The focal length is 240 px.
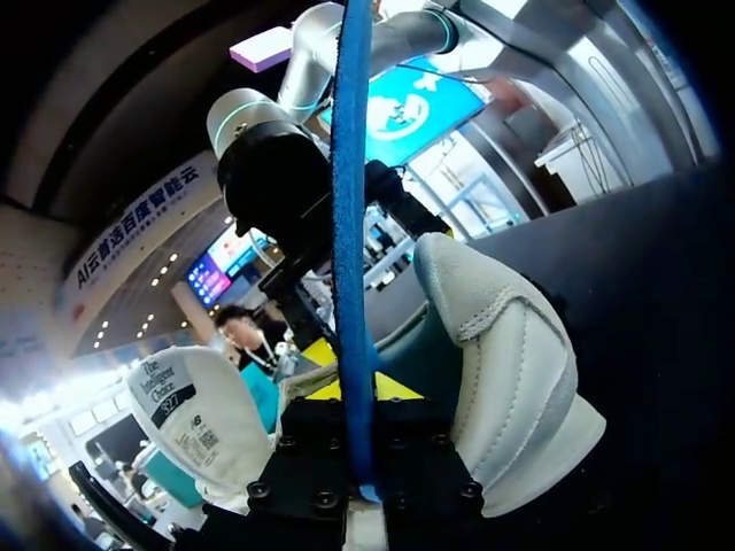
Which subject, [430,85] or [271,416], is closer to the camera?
[271,416]

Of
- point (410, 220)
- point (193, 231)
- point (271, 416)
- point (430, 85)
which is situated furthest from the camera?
point (193, 231)

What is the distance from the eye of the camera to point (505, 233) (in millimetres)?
401

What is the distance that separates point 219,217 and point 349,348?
6617mm

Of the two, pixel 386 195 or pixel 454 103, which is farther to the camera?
pixel 454 103

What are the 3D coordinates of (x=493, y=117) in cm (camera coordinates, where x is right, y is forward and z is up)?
(96.9, 135.2, 124.3)

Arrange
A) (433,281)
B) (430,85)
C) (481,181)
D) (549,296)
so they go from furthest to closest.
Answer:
1. (481,181)
2. (430,85)
3. (549,296)
4. (433,281)

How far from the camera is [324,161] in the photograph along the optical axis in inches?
5.56

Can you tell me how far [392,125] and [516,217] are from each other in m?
1.635

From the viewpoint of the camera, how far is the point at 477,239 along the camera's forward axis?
521mm

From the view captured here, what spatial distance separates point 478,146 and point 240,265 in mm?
5780

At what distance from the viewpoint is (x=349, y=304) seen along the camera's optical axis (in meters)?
0.069

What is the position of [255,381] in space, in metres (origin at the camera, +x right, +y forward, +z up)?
(-0.289, 0.553, -0.264)

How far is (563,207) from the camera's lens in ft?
4.755

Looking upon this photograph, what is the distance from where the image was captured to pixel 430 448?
62mm

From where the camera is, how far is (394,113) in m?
1.336

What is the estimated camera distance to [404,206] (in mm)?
157

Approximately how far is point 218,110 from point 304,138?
0.191m

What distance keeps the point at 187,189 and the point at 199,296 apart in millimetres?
3003

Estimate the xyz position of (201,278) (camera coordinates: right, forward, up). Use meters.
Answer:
(-4.521, 5.600, 0.072)

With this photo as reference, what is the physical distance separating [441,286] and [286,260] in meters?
0.121

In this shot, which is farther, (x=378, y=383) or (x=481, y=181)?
(x=481, y=181)

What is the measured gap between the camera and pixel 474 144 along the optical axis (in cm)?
150.0
